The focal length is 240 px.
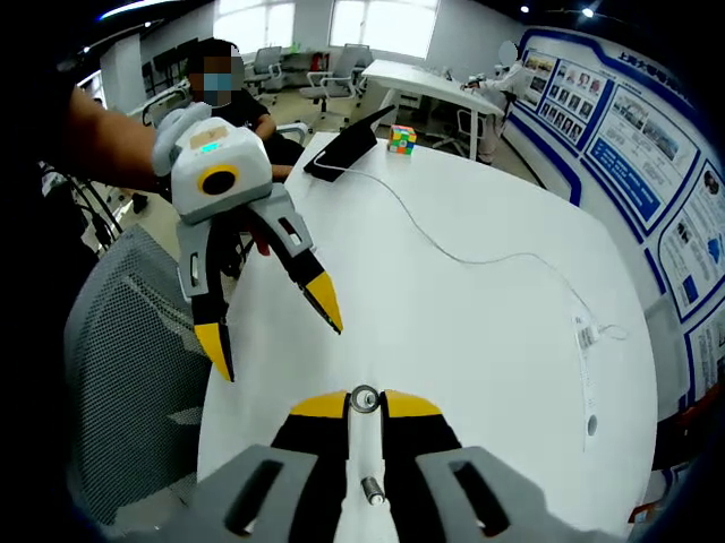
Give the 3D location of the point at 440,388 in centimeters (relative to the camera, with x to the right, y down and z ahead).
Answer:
(8.4, 12.6, 24.5)

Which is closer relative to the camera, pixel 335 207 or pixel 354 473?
pixel 354 473

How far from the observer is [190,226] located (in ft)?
0.473

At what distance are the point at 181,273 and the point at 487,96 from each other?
2583mm

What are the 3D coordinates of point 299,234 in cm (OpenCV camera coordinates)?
(-5.1, -3.4, 17.5)

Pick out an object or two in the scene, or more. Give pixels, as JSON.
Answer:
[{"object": "pin", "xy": [373, 490]}, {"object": "spring", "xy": [363, 396]}]

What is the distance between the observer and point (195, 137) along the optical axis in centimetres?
9.8

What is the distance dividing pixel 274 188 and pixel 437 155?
1.706 ft

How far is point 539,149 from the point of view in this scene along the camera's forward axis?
2.180m

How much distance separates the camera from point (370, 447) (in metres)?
0.202

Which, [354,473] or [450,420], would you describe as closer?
[354,473]

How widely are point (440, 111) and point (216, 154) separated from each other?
2.537 meters

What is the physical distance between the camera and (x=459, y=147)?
2.036m

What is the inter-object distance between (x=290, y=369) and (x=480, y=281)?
0.292 m

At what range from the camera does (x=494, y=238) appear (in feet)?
1.303

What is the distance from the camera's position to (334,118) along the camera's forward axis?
2.354 metres

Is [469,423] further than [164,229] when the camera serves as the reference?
No

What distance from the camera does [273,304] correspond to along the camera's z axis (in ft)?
0.901
